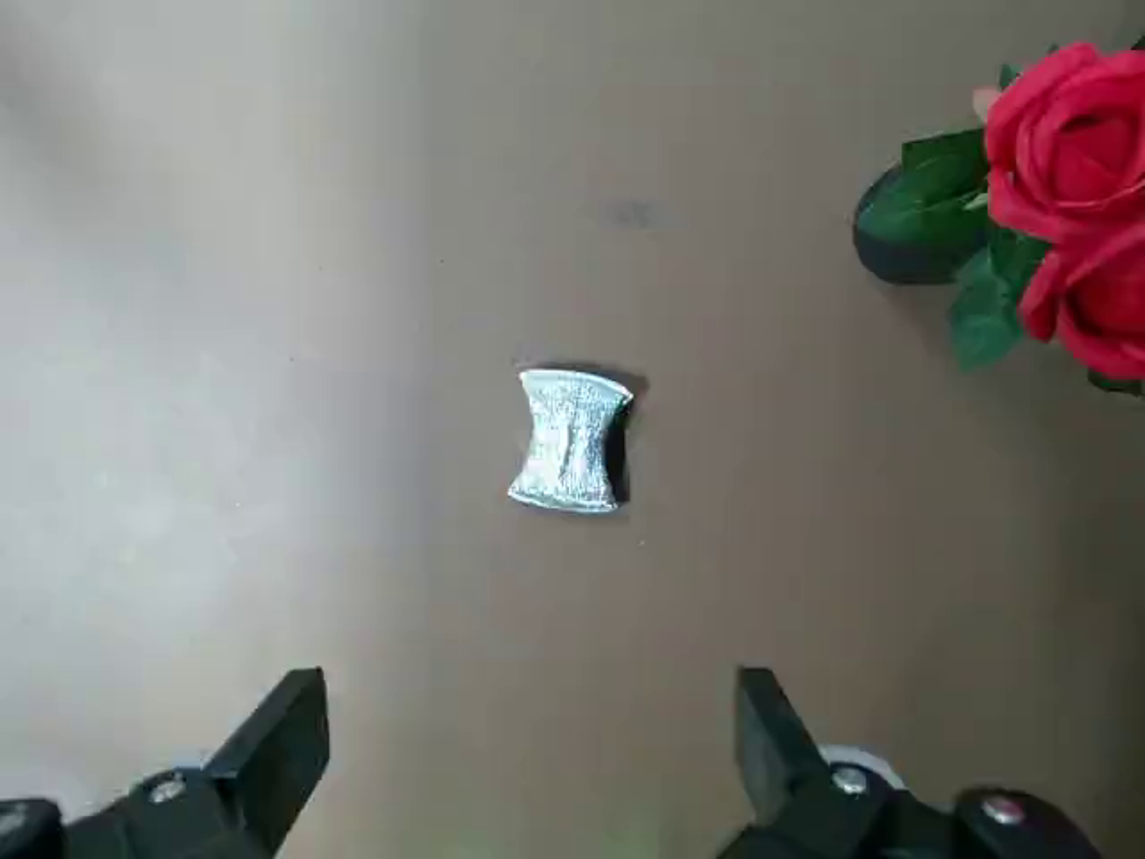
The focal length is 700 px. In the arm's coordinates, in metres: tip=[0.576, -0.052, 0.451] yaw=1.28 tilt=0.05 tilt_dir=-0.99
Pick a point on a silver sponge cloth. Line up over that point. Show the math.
Silver sponge cloth: pixel (573, 444)
Where the gripper would land: (581, 420)
Gap right in the picture: about -0.007 m
Gap up in the picture: about -0.022 m
Picture right, in the arm's axes = (cos(yaw), sin(yaw)) = (cos(1.28), sin(1.28)) = (0.287, 0.958)
Picture up, in the arm's axes = (-sin(yaw), cos(yaw)) = (-0.958, 0.287)
Move = gap right * picture right + gap up * picture up = -0.007 * (0.287, 0.958) + (-0.022) * (-0.958, 0.287) = (0.019, -0.013) m
Goal = tip + move = (0.576, -0.052) + (0.019, -0.013) = (0.595, -0.065) m
Distance to move = sqrt(0.019^2 + (-0.013)^2) = 0.023 m
Lined up to begin with (within 0.02 m)? 0.023 >= 0.02, so no
